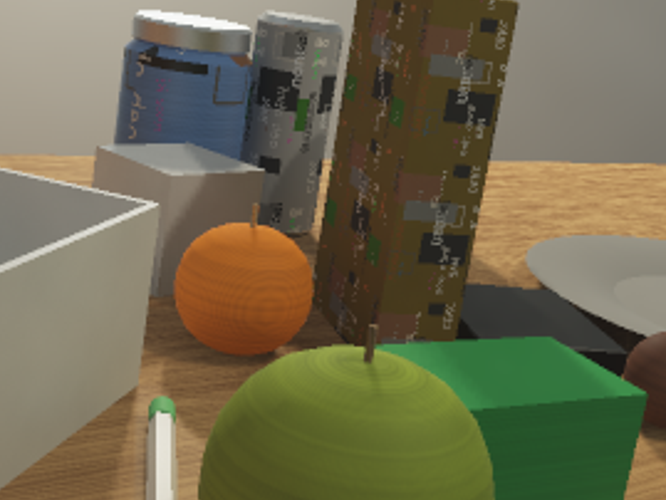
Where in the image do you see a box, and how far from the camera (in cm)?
[409,159], 47.6 cm

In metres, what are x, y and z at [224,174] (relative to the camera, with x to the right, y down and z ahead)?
(-0.055, -0.038, 0.562)

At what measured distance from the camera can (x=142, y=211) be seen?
41.6 centimetres

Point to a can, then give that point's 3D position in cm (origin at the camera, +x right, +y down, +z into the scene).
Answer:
(290, 115), at (-2.5, -8.1, 66.8)

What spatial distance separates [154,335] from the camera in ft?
1.66

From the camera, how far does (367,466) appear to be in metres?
0.28

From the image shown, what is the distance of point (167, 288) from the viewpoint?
55.7 cm

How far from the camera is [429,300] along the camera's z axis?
1.639 feet

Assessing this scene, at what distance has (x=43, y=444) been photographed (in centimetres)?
38.0

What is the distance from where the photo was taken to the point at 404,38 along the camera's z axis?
19.07 inches

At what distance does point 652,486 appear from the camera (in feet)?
1.43
